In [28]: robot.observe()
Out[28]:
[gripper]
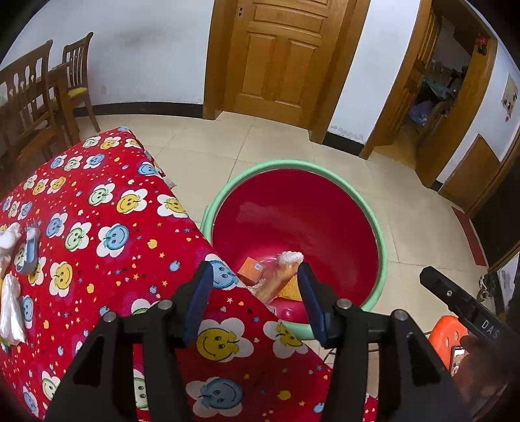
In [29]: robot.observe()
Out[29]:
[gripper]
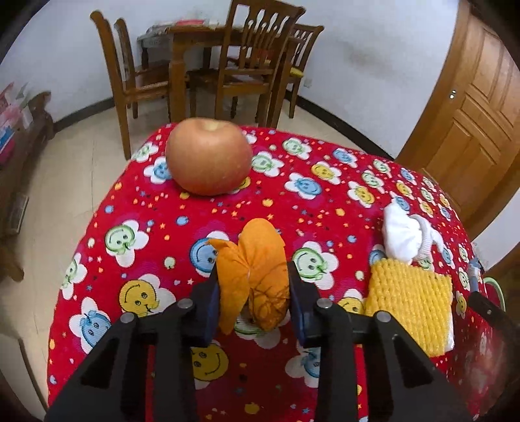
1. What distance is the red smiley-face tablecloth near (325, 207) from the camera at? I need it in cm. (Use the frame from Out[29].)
18.5 centimeters
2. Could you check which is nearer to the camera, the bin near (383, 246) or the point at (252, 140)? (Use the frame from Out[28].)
the bin near (383, 246)
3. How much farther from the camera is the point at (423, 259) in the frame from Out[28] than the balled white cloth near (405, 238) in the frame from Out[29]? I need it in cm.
76.6 centimeters
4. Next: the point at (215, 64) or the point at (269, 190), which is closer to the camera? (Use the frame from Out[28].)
the point at (269, 190)
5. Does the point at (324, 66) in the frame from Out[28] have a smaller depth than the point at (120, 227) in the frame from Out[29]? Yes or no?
no
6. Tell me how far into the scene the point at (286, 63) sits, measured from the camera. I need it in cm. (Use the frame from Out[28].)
119.1 centimeters
